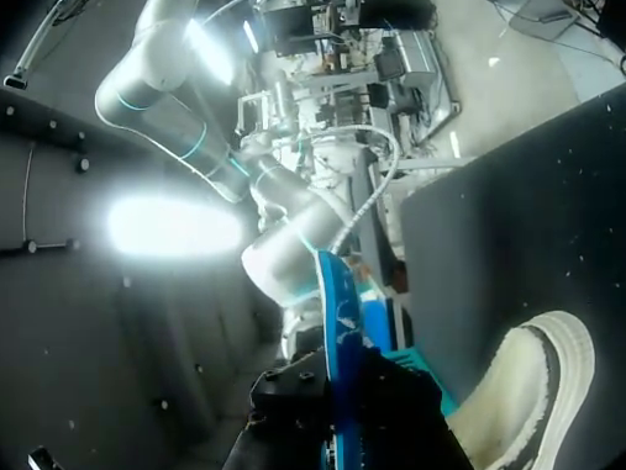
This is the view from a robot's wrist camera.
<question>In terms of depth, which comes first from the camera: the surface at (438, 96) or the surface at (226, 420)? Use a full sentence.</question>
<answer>Of the surface at (438, 96) and the surface at (226, 420), the camera is closer to the surface at (438, 96).</answer>
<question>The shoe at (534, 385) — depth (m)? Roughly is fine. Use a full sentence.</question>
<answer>The scene depth at the shoe at (534, 385) is 0.1 meters.</answer>
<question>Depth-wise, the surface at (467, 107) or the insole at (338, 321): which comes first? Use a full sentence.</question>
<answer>In this photo, of the surface at (467, 107) and the insole at (338, 321), the one closer to the camera is the insole at (338, 321).</answer>
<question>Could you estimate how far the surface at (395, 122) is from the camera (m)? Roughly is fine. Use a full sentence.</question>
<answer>In this image, the depth of the surface at (395, 122) is roughly 2.9 meters.</answer>
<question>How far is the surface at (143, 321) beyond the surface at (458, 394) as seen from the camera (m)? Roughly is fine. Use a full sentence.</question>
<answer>Along the optical axis, the surface at (143, 321) lies beyond the surface at (458, 394) by 2.1 meters.</answer>
